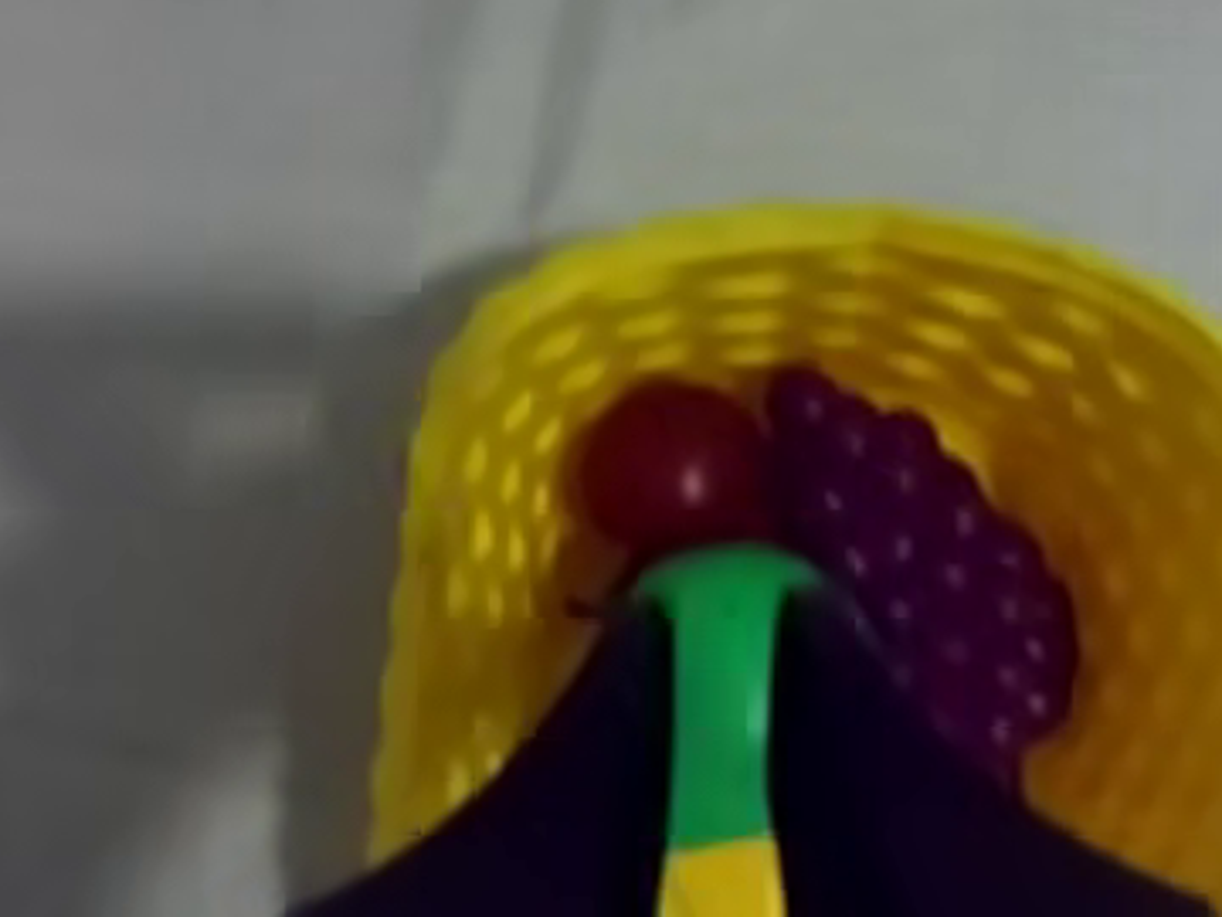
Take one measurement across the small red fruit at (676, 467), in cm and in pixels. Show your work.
Real span ~ 5.1 cm
Endpoints: (570, 475), (766, 462)
Span in pixels = sqrt((766 - 570)**2 + (475 - 462)**2) = 196 px
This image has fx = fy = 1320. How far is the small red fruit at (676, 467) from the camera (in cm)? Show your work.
Distance from the camera = focal length * real span / span in pixels = 1320 * 5.1 / 196 = 34.3 cm
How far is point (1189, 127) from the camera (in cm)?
40.4
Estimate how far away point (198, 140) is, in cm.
41.0
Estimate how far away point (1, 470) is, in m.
0.381
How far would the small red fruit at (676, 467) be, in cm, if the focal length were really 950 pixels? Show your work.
Distance from the camera = focal length * real span / span in pixels = 950 * 5.1 / 196 = 24.7 cm
